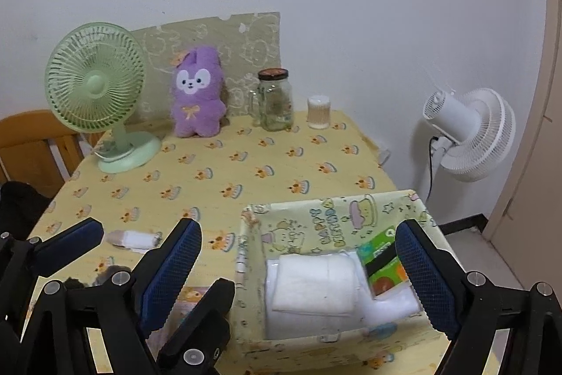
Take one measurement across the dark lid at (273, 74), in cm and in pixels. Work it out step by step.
True span ≈ 7.0 cm
Opposite edges: (257, 74), (288, 74)
Apparent span = 288 − 257 = 31 px
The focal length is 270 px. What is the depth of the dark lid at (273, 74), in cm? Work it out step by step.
Distance from the camera = focal length × true span / apparent span = 270 × 7.0 / 31 = 61.0 cm
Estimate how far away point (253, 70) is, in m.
0.686
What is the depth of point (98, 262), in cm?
29.3
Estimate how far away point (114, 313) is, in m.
0.052
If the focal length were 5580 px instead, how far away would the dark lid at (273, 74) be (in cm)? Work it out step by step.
Distance from the camera = focal length × true span / apparent span = 5580 × 7.0 / 31 = 1260.0 cm
